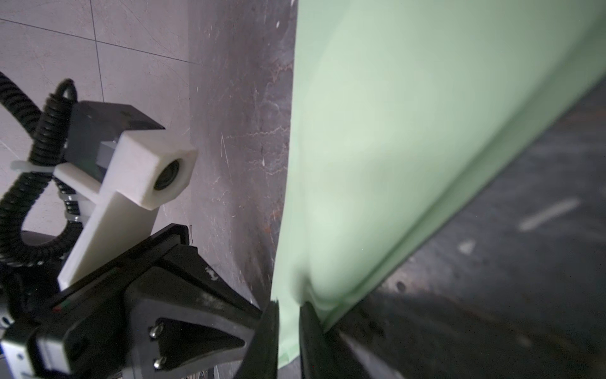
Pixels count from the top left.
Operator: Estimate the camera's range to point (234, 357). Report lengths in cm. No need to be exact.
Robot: 12 centimeters
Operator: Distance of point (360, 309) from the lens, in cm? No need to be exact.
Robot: 7 centimeters
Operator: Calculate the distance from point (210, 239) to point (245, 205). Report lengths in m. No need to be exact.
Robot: 0.18 meters
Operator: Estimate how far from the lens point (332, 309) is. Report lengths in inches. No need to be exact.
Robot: 3 inches
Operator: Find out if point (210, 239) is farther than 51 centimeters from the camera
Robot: no
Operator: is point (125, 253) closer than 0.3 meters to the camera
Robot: yes
